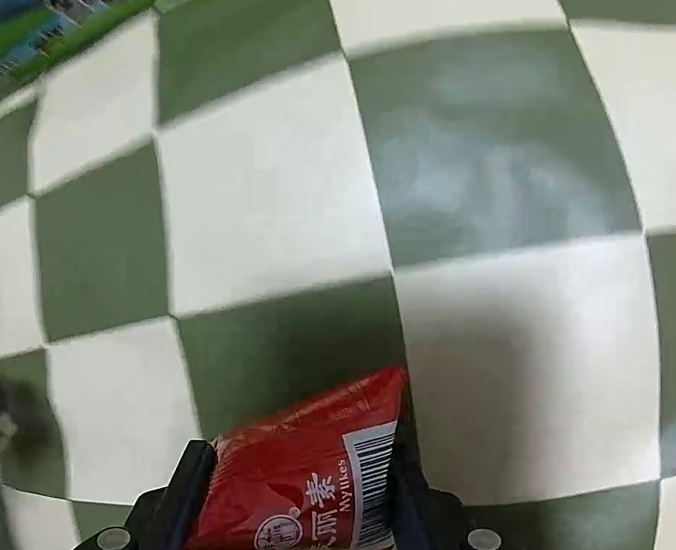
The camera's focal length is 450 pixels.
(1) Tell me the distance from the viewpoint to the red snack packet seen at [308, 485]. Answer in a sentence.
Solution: The estimated depth of the red snack packet seen at [308, 485] from the camera is 9.0 cm.
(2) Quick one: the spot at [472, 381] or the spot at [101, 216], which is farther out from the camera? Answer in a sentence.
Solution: From the camera's viewpoint, the farther of the spot at [101, 216] and the spot at [472, 381] is the spot at [101, 216].
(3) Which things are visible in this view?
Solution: Red packet, black gripper fingers, checkered surface.
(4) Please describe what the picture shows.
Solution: The picture shows a red packet with a barcode held between the black fingers of a gripper above a green and white checkered surface.
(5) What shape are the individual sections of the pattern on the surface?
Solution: The sections of the pattern are roughly square.
